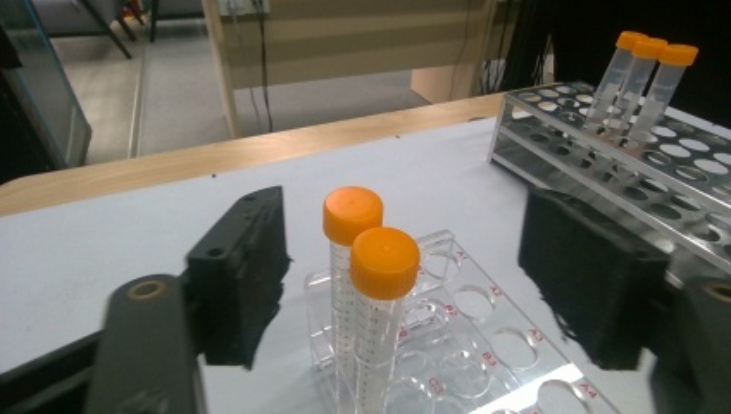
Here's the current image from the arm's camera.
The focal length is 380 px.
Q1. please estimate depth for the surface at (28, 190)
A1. 36 centimetres

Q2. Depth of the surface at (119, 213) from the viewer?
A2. 30 centimetres

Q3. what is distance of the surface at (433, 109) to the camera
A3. 54 centimetres

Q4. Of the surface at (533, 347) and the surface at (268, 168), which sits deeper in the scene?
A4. the surface at (268, 168)

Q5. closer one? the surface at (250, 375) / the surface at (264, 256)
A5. the surface at (264, 256)

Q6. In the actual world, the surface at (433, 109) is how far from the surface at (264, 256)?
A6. 49 centimetres

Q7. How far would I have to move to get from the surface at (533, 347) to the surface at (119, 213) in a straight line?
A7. 32 centimetres

